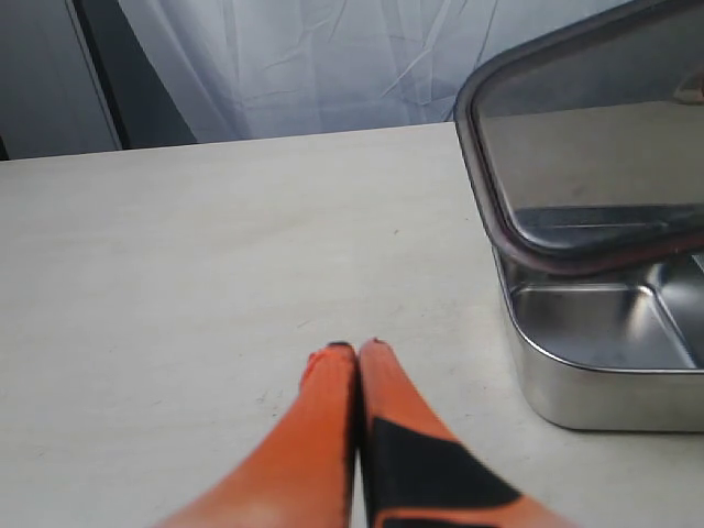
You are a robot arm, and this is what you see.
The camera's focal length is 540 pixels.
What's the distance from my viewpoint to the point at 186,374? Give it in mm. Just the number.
364

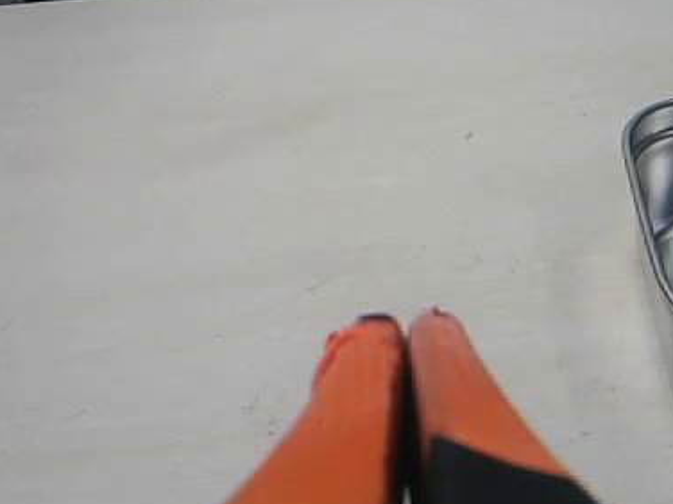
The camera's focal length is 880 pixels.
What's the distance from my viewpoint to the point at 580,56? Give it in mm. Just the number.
536

